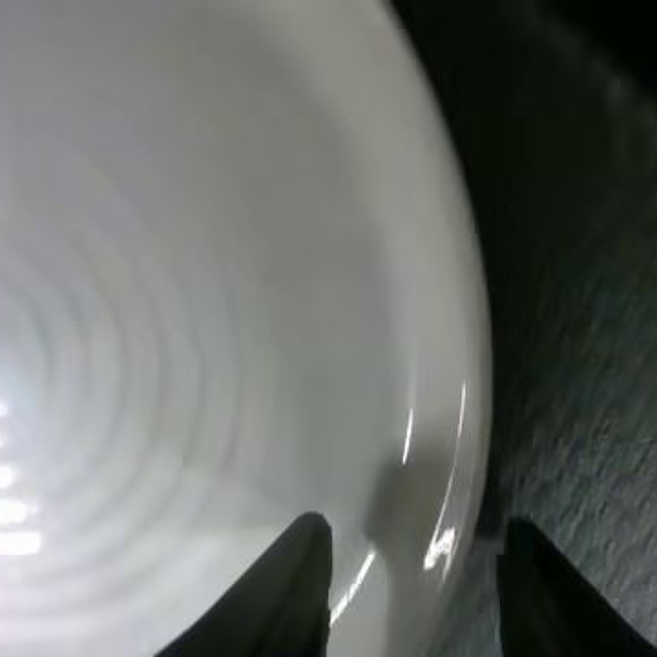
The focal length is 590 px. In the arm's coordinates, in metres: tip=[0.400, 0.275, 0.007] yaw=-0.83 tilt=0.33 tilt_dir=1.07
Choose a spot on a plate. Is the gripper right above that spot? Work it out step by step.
Plate: pixel (106, 274)
Where the gripper would land: (418, 507)
Gap right in the picture ≈ -0.061 m
Gap up in the picture ≈ 0.042 m
Picture right, in the arm's axes = (cos(yaw), sin(yaw)) = (cos(-0.83), sin(-0.83)) = (0.675, -0.738)
Picture up, in the arm's axes = (-sin(yaw), cos(yaw)) = (0.738, 0.675)
Move = gap right · picture right + gap up · picture up = -0.061 · (0.675, -0.738) + 0.042 · (0.738, 0.675) = (-0.010, 0.073) m
Goal = tip + move = (0.400, 0.275) + (-0.010, 0.073) = (0.390, 0.348) m
Distance to move = √((-0.010)² + 0.073²) = 0.074 m
Lined up (within 0.02 m)? 0.074 ≥ 0.02, so no
